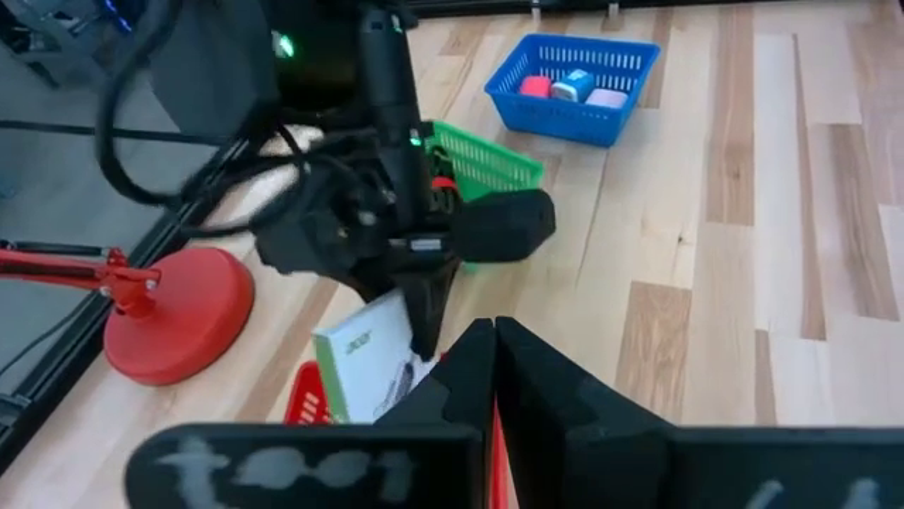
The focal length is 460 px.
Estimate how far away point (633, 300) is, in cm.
37.3
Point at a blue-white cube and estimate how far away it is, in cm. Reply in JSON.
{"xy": [574, 85], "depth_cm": 49.9}
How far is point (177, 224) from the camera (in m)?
0.534
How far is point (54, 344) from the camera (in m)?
0.457
